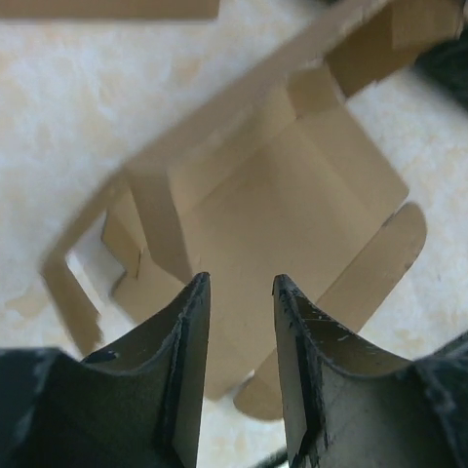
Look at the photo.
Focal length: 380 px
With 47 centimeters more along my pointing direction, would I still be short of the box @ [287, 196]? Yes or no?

No.

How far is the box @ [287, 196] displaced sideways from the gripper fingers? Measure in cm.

Right 5.0 centimeters.

